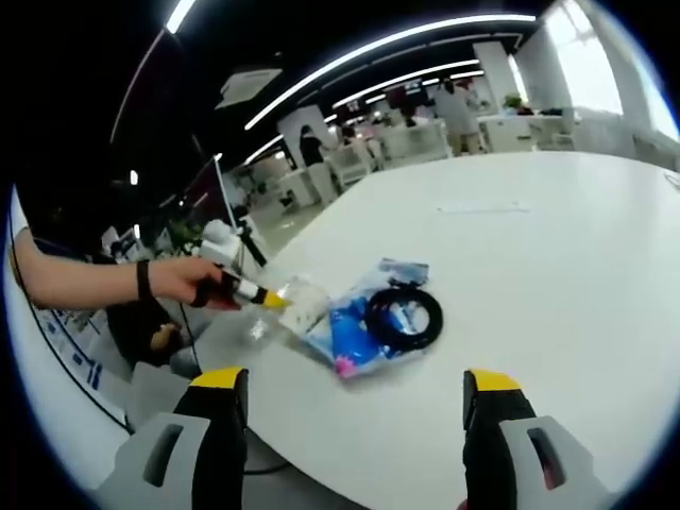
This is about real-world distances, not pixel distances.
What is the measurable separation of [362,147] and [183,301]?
3036 mm

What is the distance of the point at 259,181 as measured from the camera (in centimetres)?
450.1

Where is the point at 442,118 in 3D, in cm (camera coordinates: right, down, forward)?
(112.6, -181.0, 217.0)

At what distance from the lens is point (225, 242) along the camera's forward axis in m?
0.35

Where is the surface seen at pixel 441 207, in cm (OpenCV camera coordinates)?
(23.8, -15.3, 54.6)

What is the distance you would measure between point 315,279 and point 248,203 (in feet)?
15.96

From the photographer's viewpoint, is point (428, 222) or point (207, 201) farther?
point (207, 201)

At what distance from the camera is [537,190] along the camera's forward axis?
42.6 cm

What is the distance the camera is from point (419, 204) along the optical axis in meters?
0.61

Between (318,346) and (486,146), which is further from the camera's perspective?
(486,146)

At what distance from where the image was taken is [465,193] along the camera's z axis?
0.56 metres

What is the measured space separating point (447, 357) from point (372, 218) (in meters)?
0.49

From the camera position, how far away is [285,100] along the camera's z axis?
149.23 inches

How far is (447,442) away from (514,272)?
0.26 meters

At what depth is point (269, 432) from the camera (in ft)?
0.77

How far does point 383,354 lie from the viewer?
0.24 meters

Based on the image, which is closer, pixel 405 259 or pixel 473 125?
pixel 405 259
